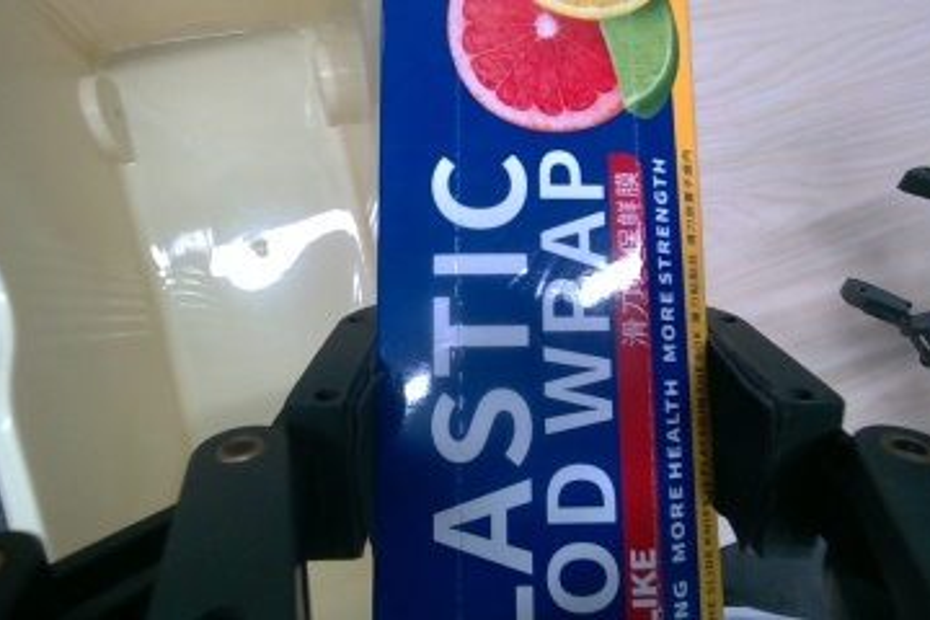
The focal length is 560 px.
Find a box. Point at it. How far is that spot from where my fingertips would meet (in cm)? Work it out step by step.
Where the fingertips would meet: pixel (528, 347), depth: about 11.4 cm
Box: pixel (533, 388), depth: about 8.5 cm
Ahead = object depth - fingertip depth = 8.5 - 11.4 = -2.9 cm
Right of the fingertips: about -0.2 cm
Down from the fingertips: about 0.4 cm
Straight-line distance = sqrt(ahead^2 + right^2 + down^2) = sqrt((-2.9)^2 + (-0.2)^2 + 0.4^2) = 2.9 cm
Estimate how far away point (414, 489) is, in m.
0.08
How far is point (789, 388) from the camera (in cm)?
7.2
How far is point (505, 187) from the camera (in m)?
0.09
